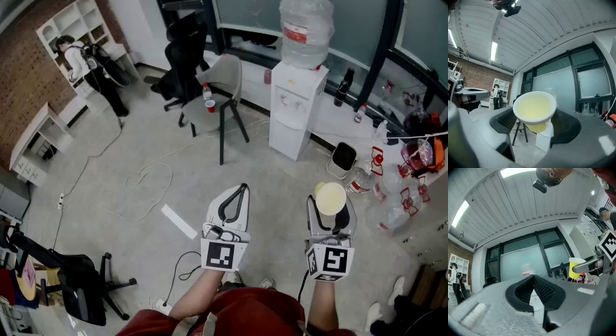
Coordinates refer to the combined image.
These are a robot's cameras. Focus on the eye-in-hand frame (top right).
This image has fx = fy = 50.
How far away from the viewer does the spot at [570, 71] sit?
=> That's 115.0 centimetres.
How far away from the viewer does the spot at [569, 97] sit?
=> That's 105.5 centimetres.
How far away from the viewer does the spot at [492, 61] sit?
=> That's 252.9 centimetres.
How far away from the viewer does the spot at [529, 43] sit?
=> That's 147.8 centimetres.
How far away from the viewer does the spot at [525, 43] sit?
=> That's 150.2 centimetres.
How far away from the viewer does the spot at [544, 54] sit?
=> That's 163.8 centimetres.
